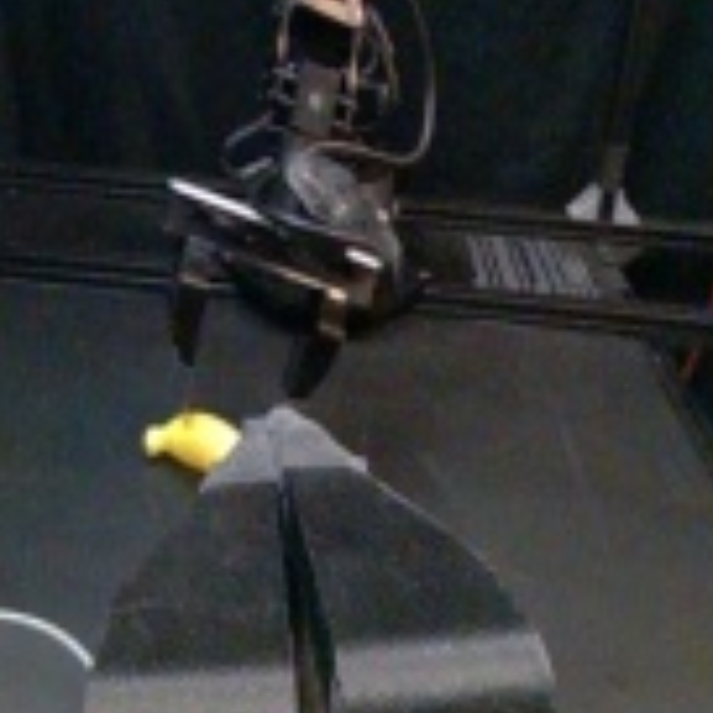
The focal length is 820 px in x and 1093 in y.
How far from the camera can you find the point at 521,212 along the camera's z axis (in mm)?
997

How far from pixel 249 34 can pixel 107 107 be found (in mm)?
196

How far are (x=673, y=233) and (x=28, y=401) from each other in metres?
0.737

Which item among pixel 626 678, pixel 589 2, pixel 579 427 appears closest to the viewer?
pixel 626 678

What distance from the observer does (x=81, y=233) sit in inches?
34.69

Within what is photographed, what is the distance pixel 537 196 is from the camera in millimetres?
1045

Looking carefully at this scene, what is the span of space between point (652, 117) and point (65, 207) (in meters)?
0.710

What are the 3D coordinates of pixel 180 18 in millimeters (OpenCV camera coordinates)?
(-213, -308, 961)

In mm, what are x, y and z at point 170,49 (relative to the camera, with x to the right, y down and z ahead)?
(-228, -282, 972)

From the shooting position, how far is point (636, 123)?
3.385ft

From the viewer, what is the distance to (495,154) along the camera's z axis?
1025mm

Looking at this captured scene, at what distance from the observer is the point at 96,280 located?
2.593ft

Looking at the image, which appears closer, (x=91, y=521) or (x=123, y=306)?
(x=91, y=521)

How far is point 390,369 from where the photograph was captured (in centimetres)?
75.6

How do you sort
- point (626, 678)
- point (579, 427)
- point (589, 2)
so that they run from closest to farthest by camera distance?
point (626, 678), point (579, 427), point (589, 2)

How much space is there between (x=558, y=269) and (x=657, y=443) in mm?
254

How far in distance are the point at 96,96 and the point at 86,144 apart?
0.165 feet

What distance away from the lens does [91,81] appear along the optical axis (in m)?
0.985

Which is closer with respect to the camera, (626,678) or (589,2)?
(626,678)

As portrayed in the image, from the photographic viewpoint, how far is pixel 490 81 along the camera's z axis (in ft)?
3.257

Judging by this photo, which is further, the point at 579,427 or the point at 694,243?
the point at 694,243

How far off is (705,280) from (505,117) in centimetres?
28.5

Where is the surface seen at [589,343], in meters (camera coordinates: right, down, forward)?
(0.216, -0.011, 0.806)
